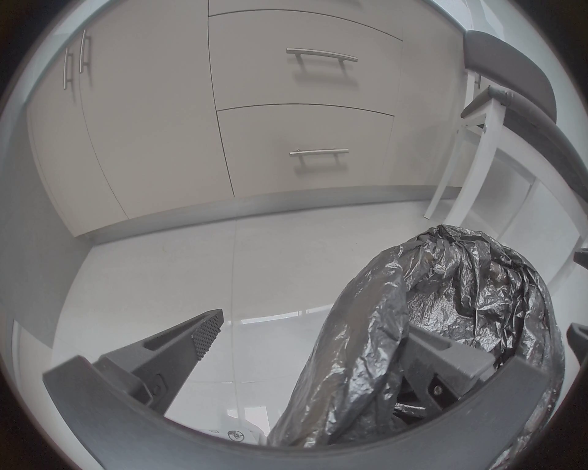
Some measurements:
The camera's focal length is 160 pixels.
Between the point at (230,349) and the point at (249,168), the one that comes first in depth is the point at (230,349).
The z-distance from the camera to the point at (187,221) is 0.492 m.
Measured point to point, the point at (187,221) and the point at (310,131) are 0.483 m apart.
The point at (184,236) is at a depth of 0.467 m.
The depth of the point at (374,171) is 0.444 m.
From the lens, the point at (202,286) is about 0.341 m away.
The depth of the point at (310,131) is 0.337 m.
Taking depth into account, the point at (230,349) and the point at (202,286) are 0.167 m apart.
